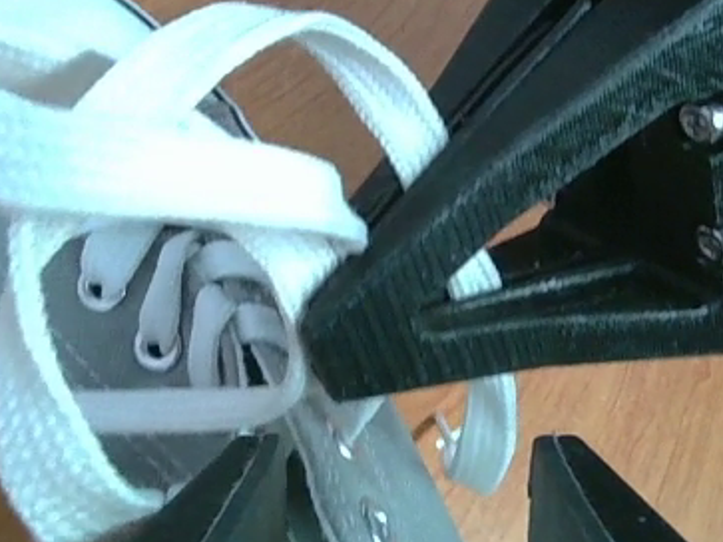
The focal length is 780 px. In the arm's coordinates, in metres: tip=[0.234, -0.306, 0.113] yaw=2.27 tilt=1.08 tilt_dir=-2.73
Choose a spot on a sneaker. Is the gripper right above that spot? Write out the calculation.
Sneaker: at (100, 256)
Going straight down, the gripper lands at: (311, 532)
Gap right in the image ≈ -0.039 m
Gap up in the image ≈ 0.047 m
Image right, in the arm's axes = (cos(yaw), sin(yaw)) = (cos(2.27), sin(2.27)) = (-0.644, 0.765)
Image up, in the arm's axes = (-sin(yaw), cos(yaw)) = (-0.765, -0.644)
Move = gap right × image right + gap up × image up = -0.039 × (-0.644, 0.765) + 0.047 × (-0.765, -0.644) = (-0.011, -0.060) m
Goal = tip + move = (0.234, -0.306) + (-0.011, -0.060) = (0.223, -0.366) m
Length of the move = √((-0.011)² + (-0.060)²) = 0.061 m
Lined up (within 0.02 m)? 0.061 ≥ 0.02, so no
